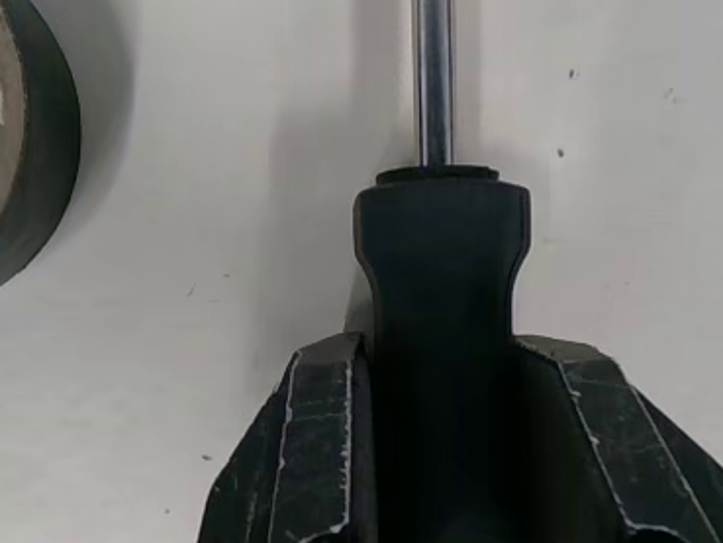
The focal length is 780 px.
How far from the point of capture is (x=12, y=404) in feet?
0.361

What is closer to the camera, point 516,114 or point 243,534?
point 243,534

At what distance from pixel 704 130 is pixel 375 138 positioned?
4.9cm

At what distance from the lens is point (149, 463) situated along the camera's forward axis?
0.111 m

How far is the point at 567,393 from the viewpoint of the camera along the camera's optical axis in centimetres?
8.6

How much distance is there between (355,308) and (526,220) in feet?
0.088

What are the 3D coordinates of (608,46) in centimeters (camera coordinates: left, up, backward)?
(-3.5, 3.2, -11.2)

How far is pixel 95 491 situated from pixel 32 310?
0.090 feet

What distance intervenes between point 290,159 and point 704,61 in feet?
0.204

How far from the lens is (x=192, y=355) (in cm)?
11.0

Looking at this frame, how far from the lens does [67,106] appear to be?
0.104 metres

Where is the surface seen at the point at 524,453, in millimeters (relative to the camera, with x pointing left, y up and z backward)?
(-22, -25, -103)

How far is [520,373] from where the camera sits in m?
0.106

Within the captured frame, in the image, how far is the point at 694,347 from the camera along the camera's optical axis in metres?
0.114

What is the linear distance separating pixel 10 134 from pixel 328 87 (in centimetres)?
4.1

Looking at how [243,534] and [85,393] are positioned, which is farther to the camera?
[85,393]

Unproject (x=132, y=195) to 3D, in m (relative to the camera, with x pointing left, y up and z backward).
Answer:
(0.031, 0.010, -0.108)

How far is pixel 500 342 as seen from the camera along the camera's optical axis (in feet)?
0.348

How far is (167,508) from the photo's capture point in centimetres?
11.2

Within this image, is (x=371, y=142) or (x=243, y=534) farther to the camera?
(x=371, y=142)

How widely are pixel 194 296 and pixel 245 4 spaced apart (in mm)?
40
